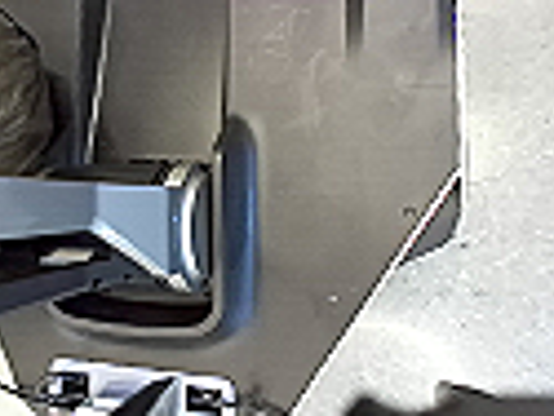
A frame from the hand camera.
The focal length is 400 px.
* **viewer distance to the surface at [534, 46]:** 0.61 metres
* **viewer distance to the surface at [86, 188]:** 0.26 metres
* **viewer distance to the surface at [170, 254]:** 0.33 metres
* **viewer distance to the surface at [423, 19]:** 0.38 metres
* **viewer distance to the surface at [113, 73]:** 0.49 metres
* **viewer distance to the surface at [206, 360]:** 0.39 metres
